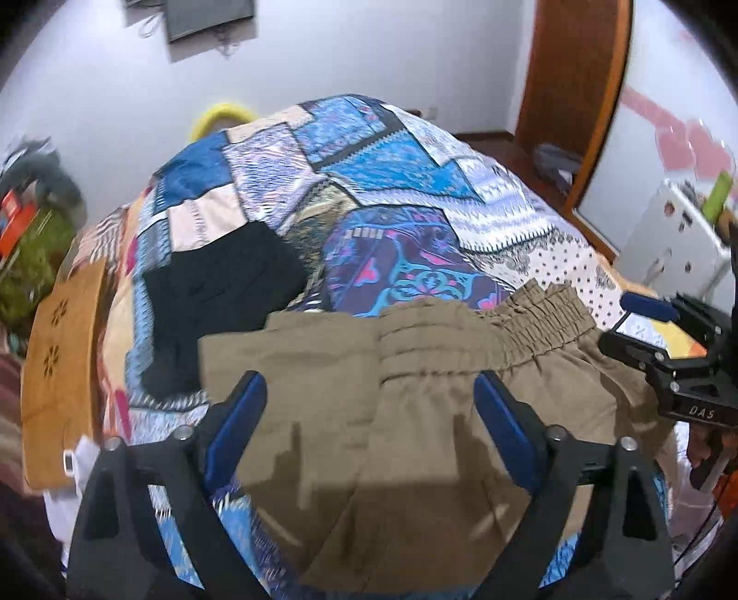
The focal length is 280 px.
Input: Which one is closer up, the spot at pixel 178,390 or the spot at pixel 258,105? Tell me briefly.
Output: The spot at pixel 178,390 is nearer the lens.
Input: Need depth of the spot at pixel 162,170 from the camera. Tell me briefly.
Output: It's roughly 52.2cm from the lens.
Input: In this picture, how far from the camera is the spot at pixel 591,176? Tell me briefly.
Output: Roughly 99.2cm.
Input: For this image, is the spot at pixel 500,429 less than 4cm away from the camera? Answer yes or no.
Output: No.
Input: Find which of the spot at pixel 447,111 and the spot at pixel 394,195 lies farther from the camera. Tell me briefly.
Output: Probably the spot at pixel 447,111.
Input: Give an estimate of the distance between the spot at pixel 258,105 and the spot at pixel 591,176. Tell me briefly.
Output: The distance is about 168.5cm.
